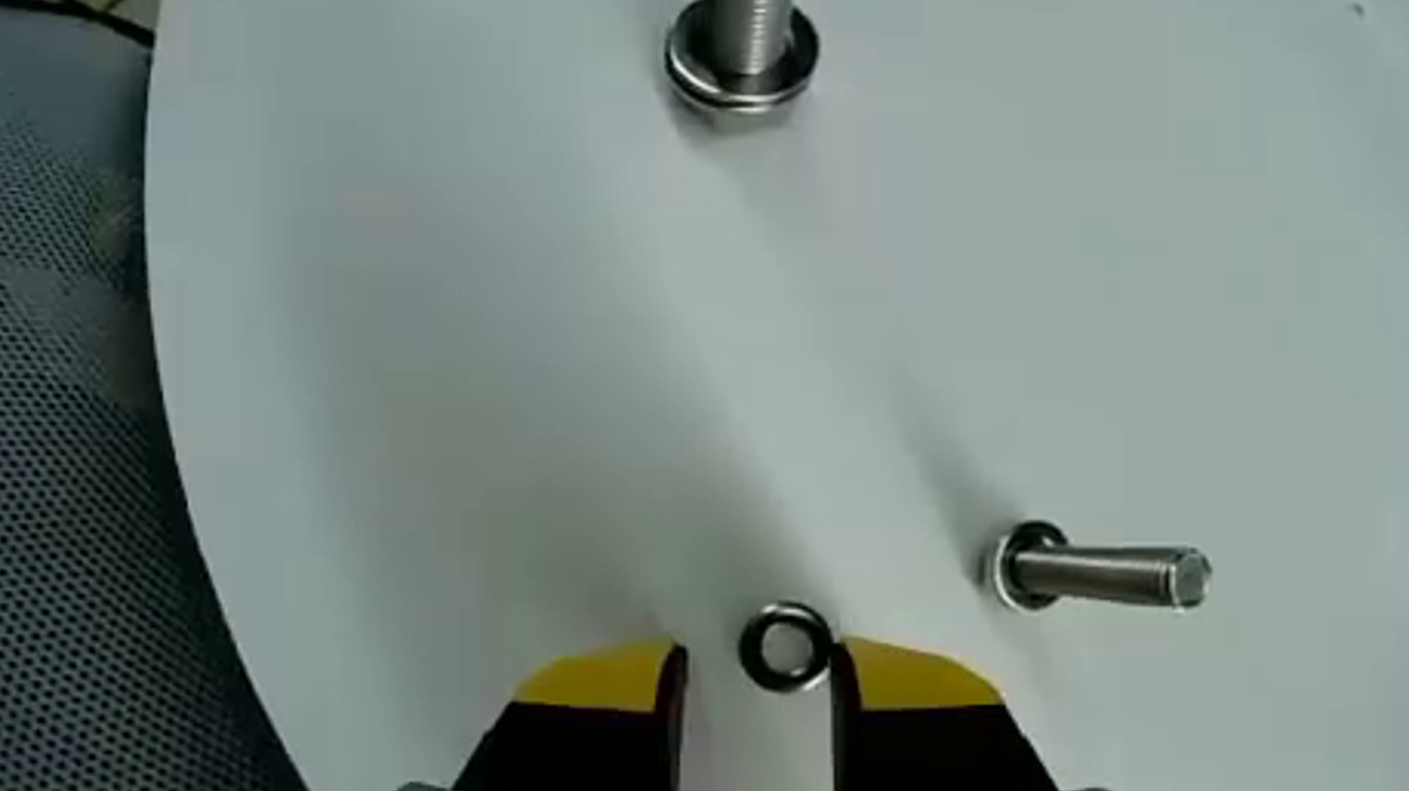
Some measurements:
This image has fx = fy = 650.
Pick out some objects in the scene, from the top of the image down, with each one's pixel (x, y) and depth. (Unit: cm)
1. small metal ring: [724, 100], 14.0 cm
2. small metal ring: [998, 561], 12.4 cm
3. silver metal bolt: [1035, 564], 11.5 cm
4. small metal ring: [792, 614], 12.4 cm

